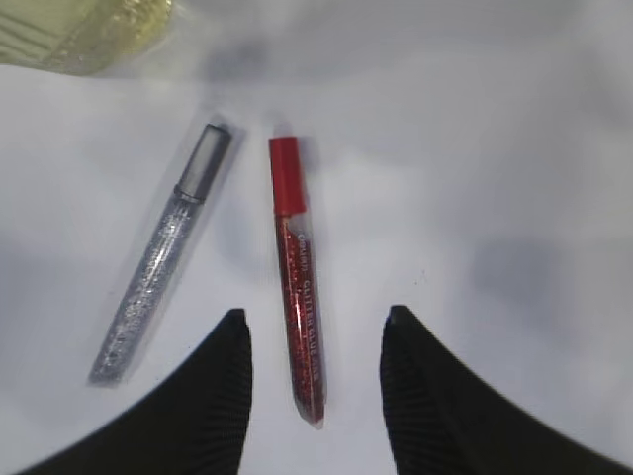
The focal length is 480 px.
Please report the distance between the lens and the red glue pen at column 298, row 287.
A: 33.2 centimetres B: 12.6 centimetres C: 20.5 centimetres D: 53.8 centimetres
C
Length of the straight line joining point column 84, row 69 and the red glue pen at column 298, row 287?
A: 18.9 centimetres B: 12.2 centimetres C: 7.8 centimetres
B
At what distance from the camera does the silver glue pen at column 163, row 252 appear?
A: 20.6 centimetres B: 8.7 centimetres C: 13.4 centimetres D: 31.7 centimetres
A
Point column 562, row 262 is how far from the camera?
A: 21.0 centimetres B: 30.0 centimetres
A
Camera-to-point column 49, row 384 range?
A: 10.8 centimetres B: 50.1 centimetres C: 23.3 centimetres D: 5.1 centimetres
C
